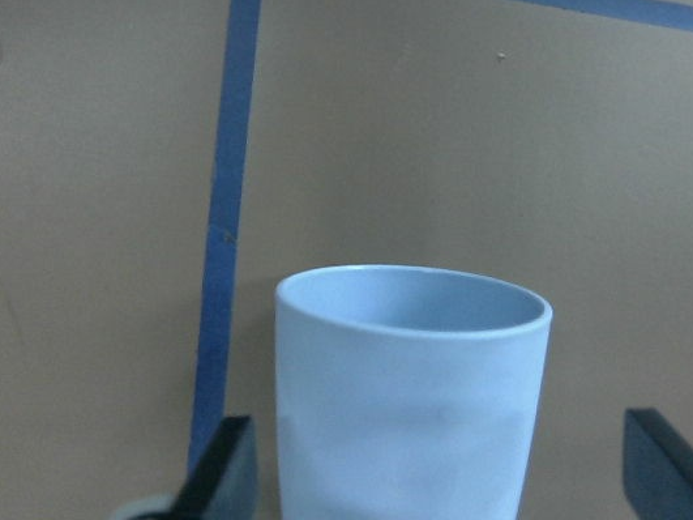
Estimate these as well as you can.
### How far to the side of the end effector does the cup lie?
Left by 0.7 cm.

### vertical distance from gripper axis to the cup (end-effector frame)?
Up by 2.0 cm.

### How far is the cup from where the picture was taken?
Around 14.9 cm.

